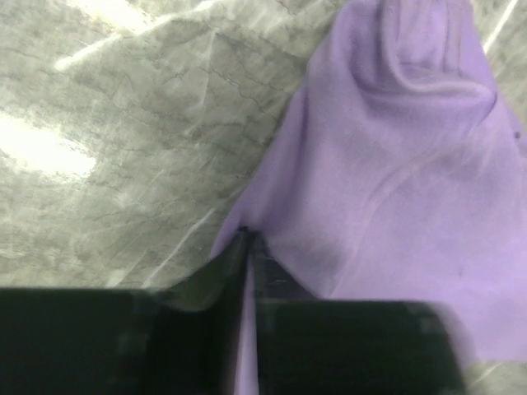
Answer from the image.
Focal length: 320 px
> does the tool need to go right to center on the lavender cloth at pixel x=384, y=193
yep
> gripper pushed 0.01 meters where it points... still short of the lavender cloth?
yep
